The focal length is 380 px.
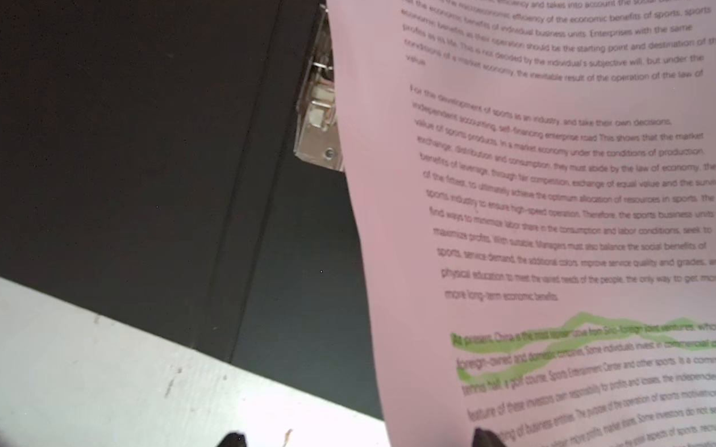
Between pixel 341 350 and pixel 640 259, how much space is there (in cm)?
14.1

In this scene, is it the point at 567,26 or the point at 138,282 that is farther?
the point at 138,282

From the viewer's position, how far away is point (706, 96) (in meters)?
0.168

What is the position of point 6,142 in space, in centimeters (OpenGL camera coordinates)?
(-20.1, 4.3, -21.8)

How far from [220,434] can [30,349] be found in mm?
121

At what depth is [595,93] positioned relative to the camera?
0.173 m

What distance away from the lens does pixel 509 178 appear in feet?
0.560

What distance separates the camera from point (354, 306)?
0.187 meters

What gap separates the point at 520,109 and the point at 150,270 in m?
0.200

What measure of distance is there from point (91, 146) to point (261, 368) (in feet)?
0.481

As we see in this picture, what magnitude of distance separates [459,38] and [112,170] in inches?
7.47

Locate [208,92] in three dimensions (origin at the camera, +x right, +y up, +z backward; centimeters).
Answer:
(-7.8, 6.4, -20.1)

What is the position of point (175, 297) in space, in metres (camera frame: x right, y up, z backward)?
(-0.096, -0.037, -0.200)

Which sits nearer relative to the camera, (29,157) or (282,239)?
(282,239)

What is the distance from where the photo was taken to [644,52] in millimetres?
172

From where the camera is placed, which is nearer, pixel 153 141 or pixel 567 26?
pixel 567 26

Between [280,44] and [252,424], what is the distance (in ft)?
0.599

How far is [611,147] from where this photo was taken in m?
0.171

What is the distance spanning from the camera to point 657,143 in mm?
169

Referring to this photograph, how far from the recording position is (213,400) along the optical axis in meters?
0.197

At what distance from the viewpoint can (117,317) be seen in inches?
8.07
